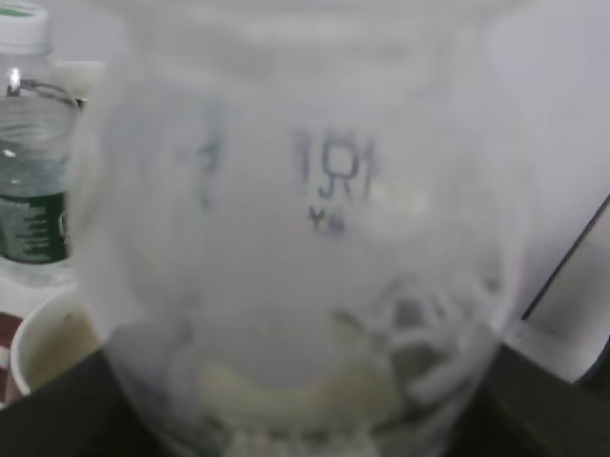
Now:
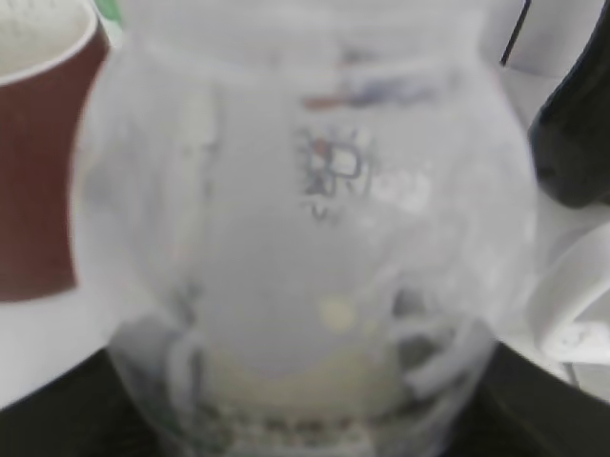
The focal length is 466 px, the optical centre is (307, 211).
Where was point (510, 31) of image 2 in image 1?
[533, 299]
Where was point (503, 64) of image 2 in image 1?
[525, 322]
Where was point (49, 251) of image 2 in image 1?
out of view
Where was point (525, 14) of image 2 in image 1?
[547, 291]
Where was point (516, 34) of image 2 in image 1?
[538, 303]
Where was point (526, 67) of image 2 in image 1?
[545, 331]
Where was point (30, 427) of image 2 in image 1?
on the gripper
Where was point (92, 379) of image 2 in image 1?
on the gripper
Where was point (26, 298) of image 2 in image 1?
out of view
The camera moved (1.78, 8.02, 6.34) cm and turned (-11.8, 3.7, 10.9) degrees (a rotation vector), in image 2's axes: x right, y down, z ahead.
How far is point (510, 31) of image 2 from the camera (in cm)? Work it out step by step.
Same point in image 1: (533, 299)
Lens distortion: small
Corrected for the turn = (533, 299) rotated by (11.8, -3.7, -10.9) degrees = (498, 162)
Parallax in y = 162 - 31 = 131 px
Pixels from centre = 162 - 211 = -49 px
Depth = (focal length * move down - pixels from centre * move ahead) / parallax = (466 * 8.02 - (-49) * 6.34) / 131 = (3737.32 - (-310.66)) / 131 = 4047.98 / 131 = 30.9 cm
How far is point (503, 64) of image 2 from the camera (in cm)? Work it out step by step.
Same point in image 1: (525, 322)
Lens distortion: small
Corrected for the turn = (525, 322) rotated by (11.8, -3.7, -10.9) degrees = (493, 185)
Parallax in y = 185 - 64 = 121 px
Pixels from centre = 185 - 211 = -26 px
Depth = (focal length * move down - pixels from centre * move ahead) / parallax = (466 * 8.02 - (-26) * 6.34) / 121 = (3737.32 - (-164.84)) / 121 = 3902.16 / 121 = 32.2 cm
